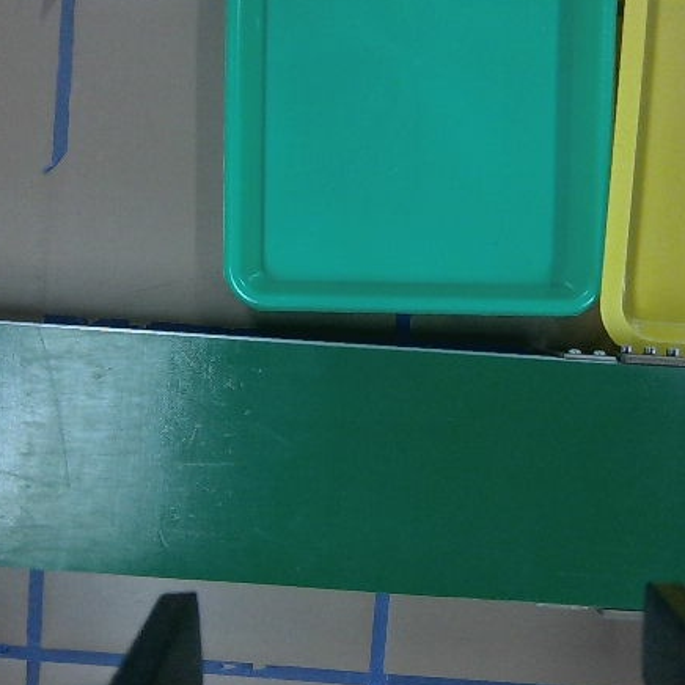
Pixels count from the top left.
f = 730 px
**Question:** Distance from the jaw tips to the green tray at [420, 106] along the approach axis?
**Answer:** 14.1 inches from the fingertips.

**Question:** how far should the hand go to the side and up or down to be in front of the green tray at [420, 106]
**Answer:** Shift 1.0 inches to the right and 7.0 inches up.

